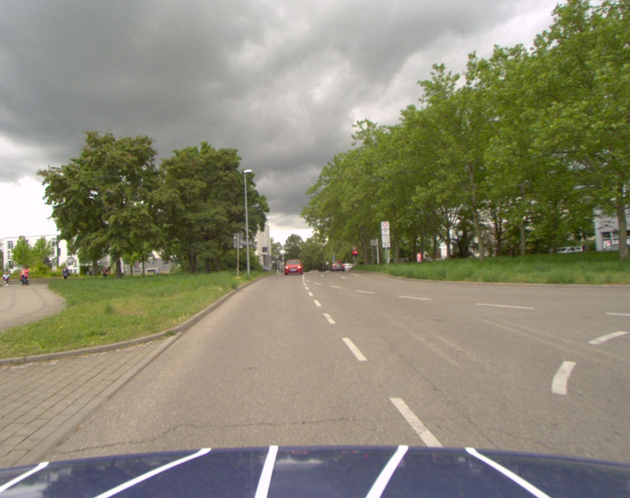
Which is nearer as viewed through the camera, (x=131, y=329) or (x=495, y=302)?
(x=131, y=329)

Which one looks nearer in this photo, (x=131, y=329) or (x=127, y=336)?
(x=127, y=336)

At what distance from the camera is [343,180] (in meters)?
39.8

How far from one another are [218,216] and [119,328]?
847 inches

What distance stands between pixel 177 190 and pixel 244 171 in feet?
19.3

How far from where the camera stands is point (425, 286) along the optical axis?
61.8ft

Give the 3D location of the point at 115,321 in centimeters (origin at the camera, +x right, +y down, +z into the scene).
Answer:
(-481, 173, 866)

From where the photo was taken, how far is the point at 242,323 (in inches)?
360

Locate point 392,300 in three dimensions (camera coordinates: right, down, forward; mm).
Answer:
(2602, 1790, 13751)

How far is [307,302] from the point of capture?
13017 millimetres

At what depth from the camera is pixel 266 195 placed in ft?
118

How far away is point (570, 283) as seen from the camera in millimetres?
15396

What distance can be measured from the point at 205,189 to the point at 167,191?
13.6ft

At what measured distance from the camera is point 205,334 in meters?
7.82

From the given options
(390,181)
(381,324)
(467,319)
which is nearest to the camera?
(381,324)

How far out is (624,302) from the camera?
1219 centimetres

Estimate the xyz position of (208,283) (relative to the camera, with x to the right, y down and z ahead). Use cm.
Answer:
(-489, 154, 1675)

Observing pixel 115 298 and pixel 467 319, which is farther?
pixel 115 298

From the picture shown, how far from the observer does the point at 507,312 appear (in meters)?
10.6

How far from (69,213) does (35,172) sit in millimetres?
2898

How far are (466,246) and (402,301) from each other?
53493 millimetres

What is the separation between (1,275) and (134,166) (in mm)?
21594

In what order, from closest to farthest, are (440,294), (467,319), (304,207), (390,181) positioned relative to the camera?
1. (467,319)
2. (440,294)
3. (390,181)
4. (304,207)
